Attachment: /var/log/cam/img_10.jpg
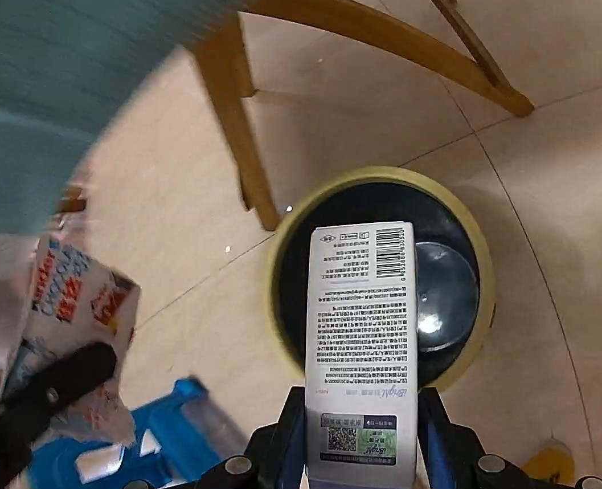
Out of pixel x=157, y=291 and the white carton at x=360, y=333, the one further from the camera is pixel x=157, y=291.
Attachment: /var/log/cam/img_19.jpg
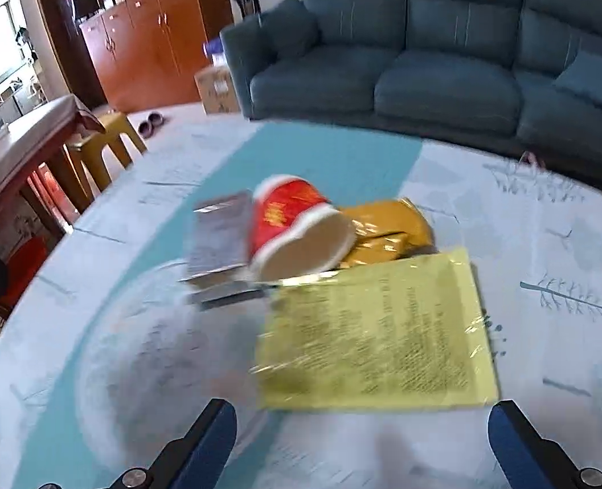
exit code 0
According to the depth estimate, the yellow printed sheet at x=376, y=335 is 239 mm from the camera.
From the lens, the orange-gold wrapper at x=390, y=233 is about 295 mm away.
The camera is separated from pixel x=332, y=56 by 1666 mm.
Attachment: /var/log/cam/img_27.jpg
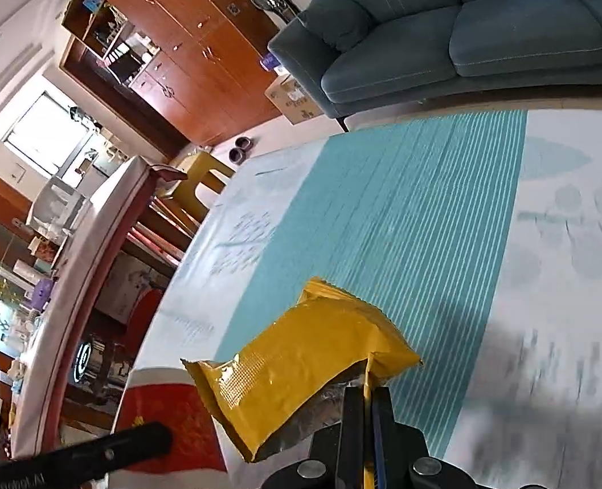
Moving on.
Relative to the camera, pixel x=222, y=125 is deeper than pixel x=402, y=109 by 1420 mm.
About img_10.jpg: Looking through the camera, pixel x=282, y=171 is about 736 mm away.
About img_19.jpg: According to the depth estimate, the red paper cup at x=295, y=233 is 274 mm from the camera.
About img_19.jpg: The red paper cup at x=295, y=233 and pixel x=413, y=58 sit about 1715 mm from each other.
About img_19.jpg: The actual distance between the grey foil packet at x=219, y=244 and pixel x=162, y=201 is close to 177 mm.
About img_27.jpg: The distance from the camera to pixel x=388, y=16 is 1561 mm.
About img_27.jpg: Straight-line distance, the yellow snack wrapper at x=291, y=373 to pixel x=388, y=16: 1977 mm.
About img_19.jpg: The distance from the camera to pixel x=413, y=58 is 1573 mm.
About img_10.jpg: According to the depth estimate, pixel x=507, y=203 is 489 mm from the camera.
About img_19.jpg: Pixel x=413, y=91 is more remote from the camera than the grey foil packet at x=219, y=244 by 1006 mm.
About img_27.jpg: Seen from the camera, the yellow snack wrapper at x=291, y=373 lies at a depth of 128 mm.
